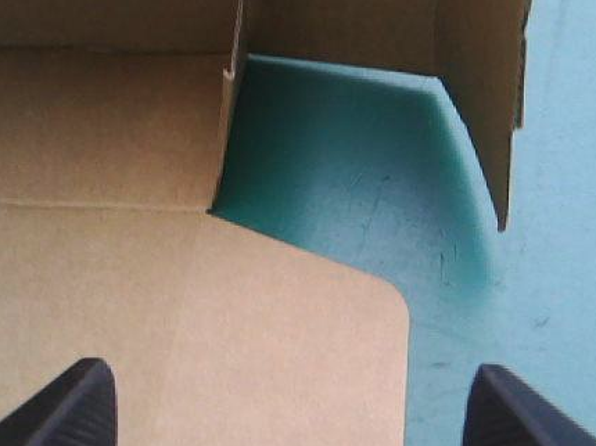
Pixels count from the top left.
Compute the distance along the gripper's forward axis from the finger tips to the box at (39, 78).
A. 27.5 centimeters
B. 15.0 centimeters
A
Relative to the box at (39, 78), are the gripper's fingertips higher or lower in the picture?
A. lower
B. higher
A
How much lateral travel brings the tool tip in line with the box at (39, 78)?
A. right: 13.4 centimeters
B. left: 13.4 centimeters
B
